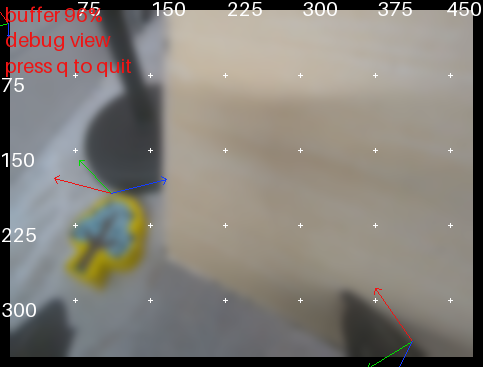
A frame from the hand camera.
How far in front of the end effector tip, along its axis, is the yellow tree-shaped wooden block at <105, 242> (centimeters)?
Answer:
8.7 cm
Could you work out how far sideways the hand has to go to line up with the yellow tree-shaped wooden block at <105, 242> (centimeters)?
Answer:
7.0 cm left
